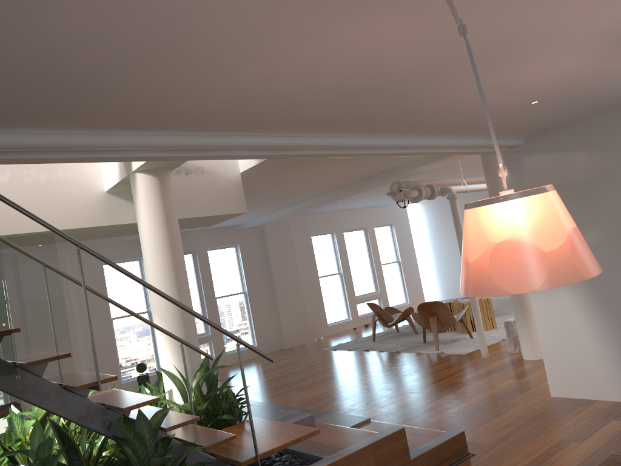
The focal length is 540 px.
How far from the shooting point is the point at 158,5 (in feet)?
5.02

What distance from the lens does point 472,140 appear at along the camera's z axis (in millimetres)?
4349

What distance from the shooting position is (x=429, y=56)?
234 cm

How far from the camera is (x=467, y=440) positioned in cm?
420

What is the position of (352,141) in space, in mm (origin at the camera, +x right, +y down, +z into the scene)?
(272, -601, 3519)

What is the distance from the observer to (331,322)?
12.4 metres

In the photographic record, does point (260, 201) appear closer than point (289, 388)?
No

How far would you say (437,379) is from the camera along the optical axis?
6298 mm

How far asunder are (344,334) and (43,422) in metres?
8.93

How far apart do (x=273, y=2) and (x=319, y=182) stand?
5.91 metres

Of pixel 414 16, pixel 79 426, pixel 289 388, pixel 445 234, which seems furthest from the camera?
pixel 445 234

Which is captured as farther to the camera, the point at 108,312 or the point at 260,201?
the point at 108,312

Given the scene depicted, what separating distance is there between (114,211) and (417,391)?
12.2 ft

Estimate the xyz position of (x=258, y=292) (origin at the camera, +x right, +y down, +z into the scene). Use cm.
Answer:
(-109, 124, 1127)

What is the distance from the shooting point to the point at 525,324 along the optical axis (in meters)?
6.40

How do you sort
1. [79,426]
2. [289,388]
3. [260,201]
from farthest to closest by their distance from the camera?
[260,201] > [289,388] > [79,426]

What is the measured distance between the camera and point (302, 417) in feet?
14.3

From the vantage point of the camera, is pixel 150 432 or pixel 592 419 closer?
pixel 150 432

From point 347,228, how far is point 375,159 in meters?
6.61

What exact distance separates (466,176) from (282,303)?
15.1 ft

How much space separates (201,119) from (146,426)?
157 cm

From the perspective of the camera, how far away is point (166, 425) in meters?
2.89

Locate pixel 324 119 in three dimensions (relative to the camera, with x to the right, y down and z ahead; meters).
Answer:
(0.08, -0.64, 3.03)
